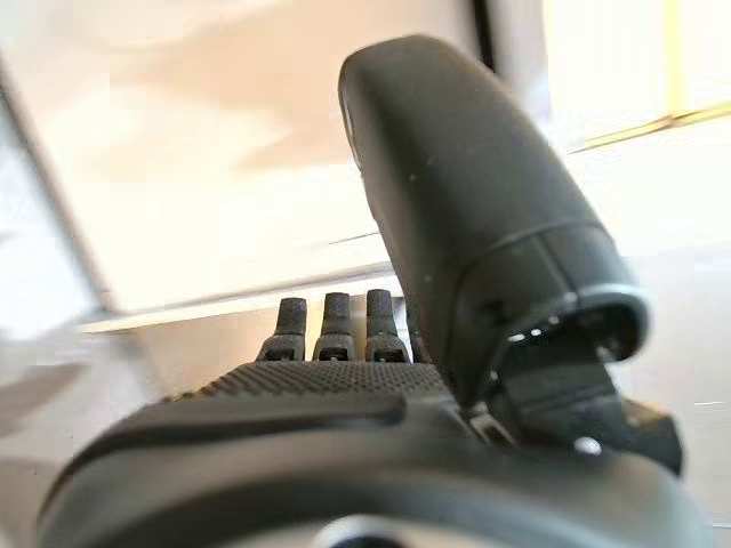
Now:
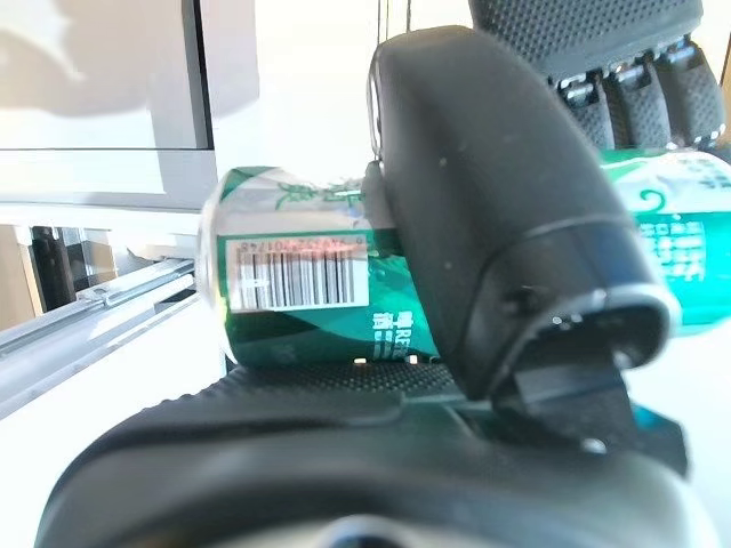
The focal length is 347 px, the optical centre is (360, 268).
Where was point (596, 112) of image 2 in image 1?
out of view
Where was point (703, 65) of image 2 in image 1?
out of view
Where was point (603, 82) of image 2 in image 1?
out of view
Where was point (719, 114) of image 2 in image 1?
out of view
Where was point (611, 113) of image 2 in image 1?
out of view
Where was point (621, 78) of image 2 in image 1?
out of view
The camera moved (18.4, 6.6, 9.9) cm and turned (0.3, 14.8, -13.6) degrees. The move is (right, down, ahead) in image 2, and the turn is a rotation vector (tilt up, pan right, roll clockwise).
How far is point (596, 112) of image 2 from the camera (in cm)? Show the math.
In image 1: out of view, so can't triangulate
Depth ≈ 14.2 cm
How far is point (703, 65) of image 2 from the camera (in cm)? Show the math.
In image 1: out of view, so can't triangulate
Depth ≈ 14.0 cm
